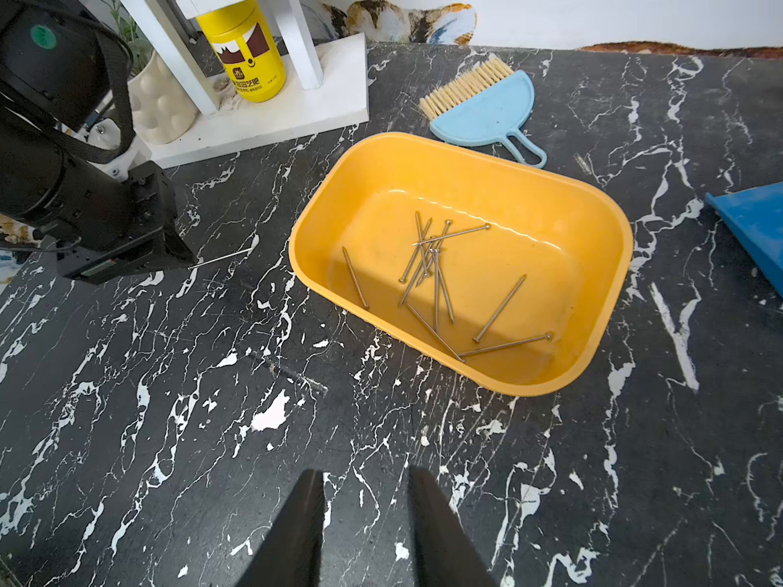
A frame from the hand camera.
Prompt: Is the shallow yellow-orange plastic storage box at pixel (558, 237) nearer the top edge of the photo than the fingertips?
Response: Yes.

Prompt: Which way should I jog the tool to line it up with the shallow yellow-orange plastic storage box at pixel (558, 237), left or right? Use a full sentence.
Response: To bring the tool in line with the shallow yellow-orange plastic storage box, nudge it right.

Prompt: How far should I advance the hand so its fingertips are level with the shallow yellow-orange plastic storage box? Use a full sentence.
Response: Along the tool axis, the shallow yellow-orange plastic storage box sits beyond the tool tip by 22.0 cm.

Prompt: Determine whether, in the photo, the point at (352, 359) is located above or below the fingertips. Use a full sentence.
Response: The point at (352, 359) appears above the fingertips in the photo.

